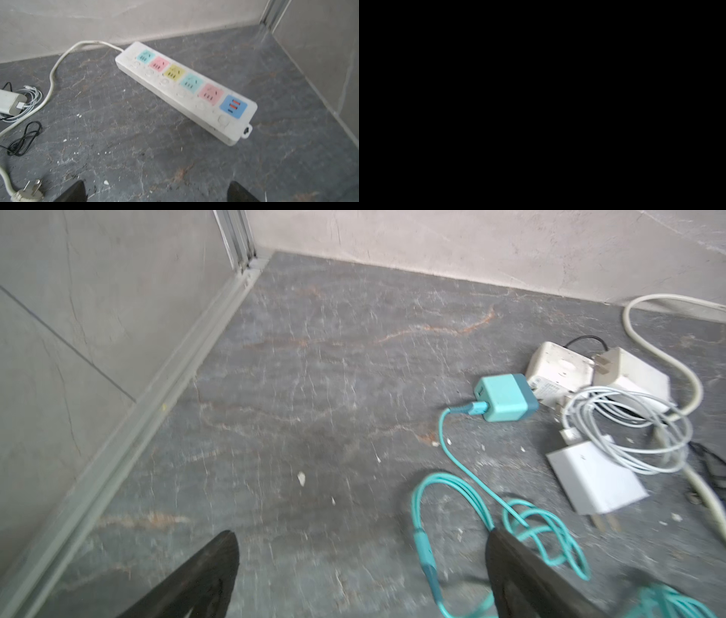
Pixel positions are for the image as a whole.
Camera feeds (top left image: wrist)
left or right from the jaws to the white power strip at <185, 87>:
Right.
left or right from the jaws to the pronged plug at <28, 195>:
Left.
the white power strip at <185, 87> depth along approach from the gripper tips:
19.9 centimeters.
Tool tip up/down in camera frame to the pronged plug at <28, 195>:
Down.
fingertip plane to the pronged plug at <28, 195>:
7.8 centimeters.
